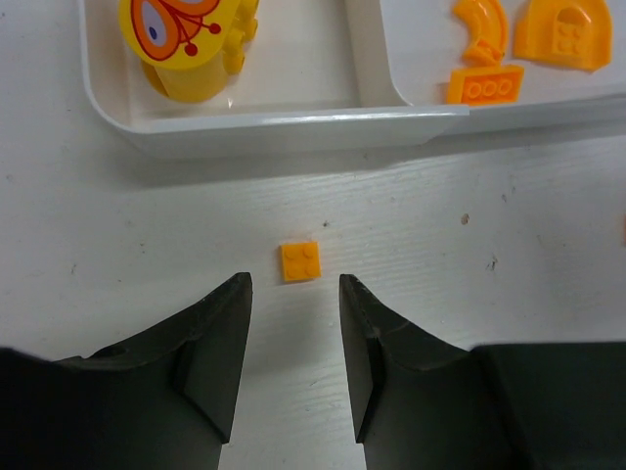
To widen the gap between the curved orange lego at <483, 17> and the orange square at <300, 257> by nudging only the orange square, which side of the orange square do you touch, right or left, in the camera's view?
right
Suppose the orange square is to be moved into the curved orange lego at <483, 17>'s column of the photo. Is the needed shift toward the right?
yes
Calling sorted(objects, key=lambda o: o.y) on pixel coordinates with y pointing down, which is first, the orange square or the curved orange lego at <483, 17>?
the curved orange lego
